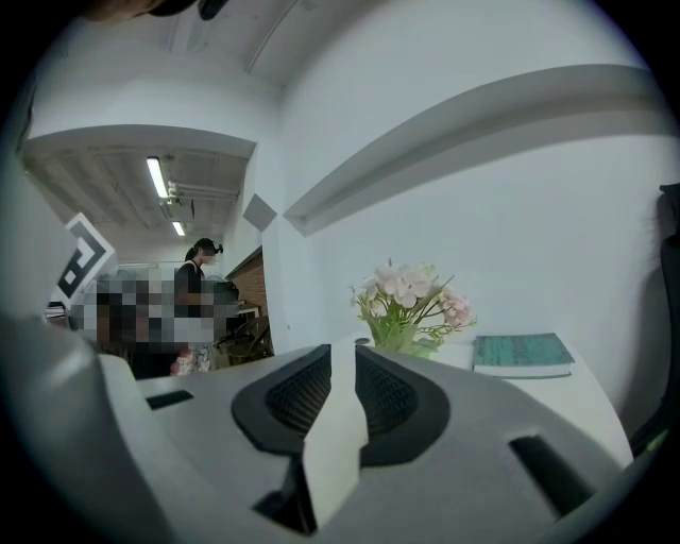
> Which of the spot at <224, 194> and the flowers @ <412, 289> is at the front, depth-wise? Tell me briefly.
That's the flowers @ <412, 289>.
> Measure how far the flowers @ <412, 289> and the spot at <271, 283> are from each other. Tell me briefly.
roughly 110.4 centimetres
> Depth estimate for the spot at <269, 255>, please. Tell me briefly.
110.8 centimetres or so.
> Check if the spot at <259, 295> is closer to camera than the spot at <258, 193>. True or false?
False
